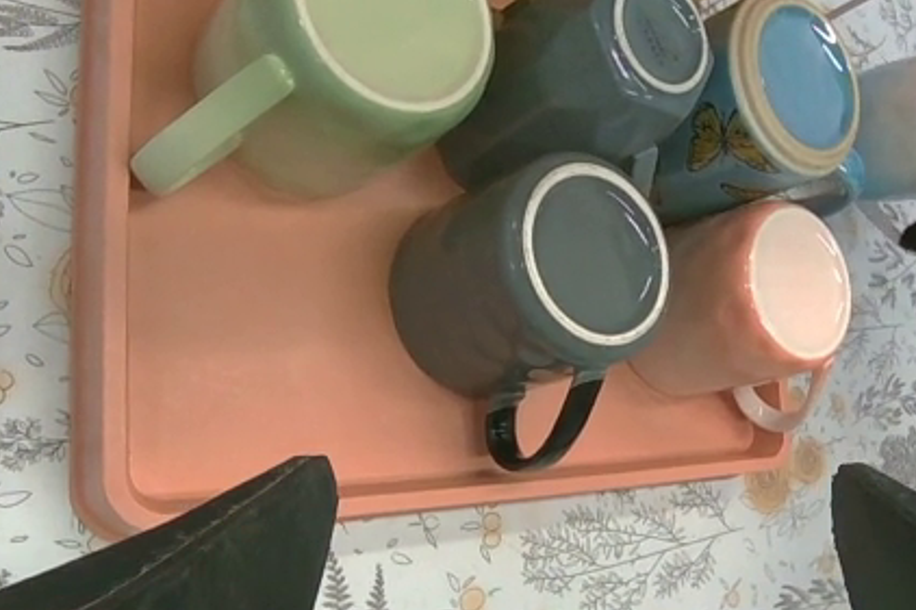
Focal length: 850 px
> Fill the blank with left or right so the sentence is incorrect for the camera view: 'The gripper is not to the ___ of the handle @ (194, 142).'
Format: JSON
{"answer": "right"}
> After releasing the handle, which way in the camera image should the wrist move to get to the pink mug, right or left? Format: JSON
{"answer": "right"}
